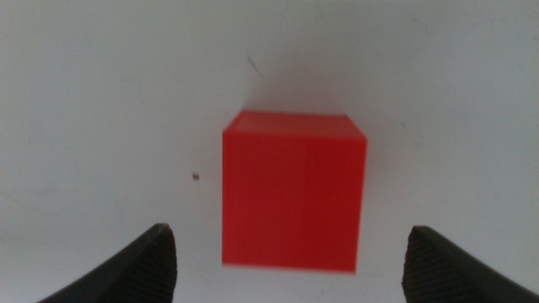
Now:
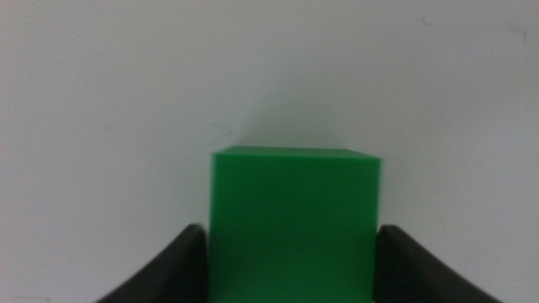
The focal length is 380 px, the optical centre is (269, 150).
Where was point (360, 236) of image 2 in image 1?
moved
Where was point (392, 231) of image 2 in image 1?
on the gripper
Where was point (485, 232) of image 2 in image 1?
out of view
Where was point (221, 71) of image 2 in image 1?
out of view
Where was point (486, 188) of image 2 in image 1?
out of view
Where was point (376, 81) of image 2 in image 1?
out of view
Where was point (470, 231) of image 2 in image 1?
out of view
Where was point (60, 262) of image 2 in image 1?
out of view
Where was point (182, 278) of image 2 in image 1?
on the gripper
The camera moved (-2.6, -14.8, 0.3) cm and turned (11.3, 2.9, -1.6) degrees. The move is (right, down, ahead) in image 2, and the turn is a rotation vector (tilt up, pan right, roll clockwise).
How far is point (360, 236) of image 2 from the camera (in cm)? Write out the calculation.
In image 1: it moved, so can't triangulate
Estimated depth ≈ 11.4 cm
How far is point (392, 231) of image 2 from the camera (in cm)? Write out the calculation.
In image 1: it moves with the camera, so can't triangulate
Estimated depth ≈ 11.0 cm
